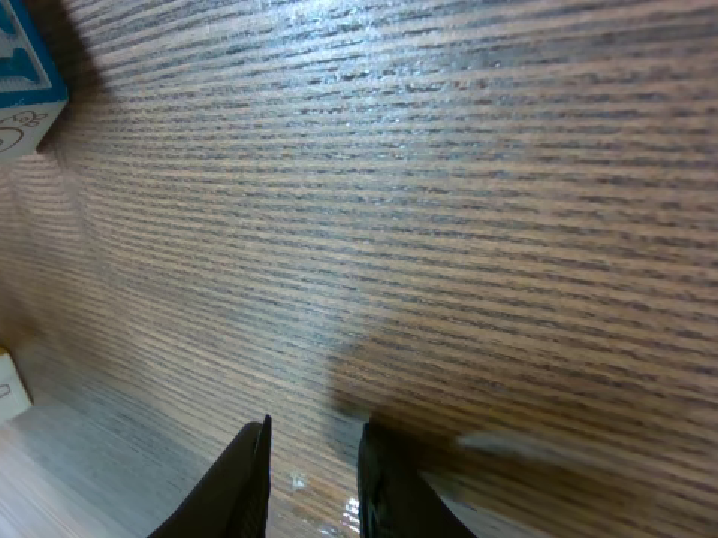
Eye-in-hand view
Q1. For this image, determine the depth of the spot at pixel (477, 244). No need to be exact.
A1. 3 inches

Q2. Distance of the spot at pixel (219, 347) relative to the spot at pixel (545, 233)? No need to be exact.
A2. 3 inches

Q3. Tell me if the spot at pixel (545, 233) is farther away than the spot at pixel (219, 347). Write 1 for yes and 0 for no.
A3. 0

